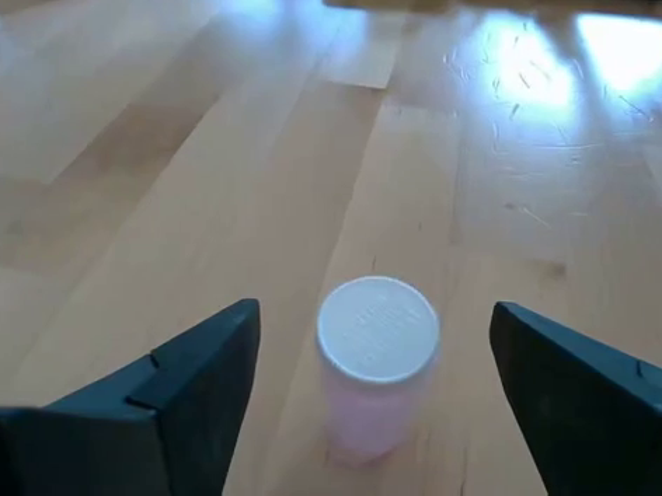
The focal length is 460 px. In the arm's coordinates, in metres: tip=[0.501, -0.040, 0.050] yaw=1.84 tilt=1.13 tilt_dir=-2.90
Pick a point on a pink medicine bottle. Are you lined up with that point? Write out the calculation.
Pink medicine bottle: at (373, 370)
Spot straight below the gripper: (377, 327)
Gap right in the image ~ -0.003 m
Gap up in the image ~ -0.017 m
Image right, in the arm's axes = (cos(yaw), sin(yaw)) = (cos(1.84), sin(1.84)) = (-0.266, 0.964)
Image up, in the arm's axes = (-sin(yaw), cos(yaw)) = (-0.964, -0.266)
Move = gap right * image right + gap up * image up = -0.003 * (-0.266, 0.964) + (-0.017) * (-0.964, -0.266) = (0.017, 0.002) m
Goal = tip + move = (0.501, -0.040) + (0.017, 0.002) = (0.518, -0.038) m
Length of the move = sqrt(0.017**2 + 0.002**2) = 0.017 m
Lined up (within 0.02 m)? 0.017 < 0.02, so yes
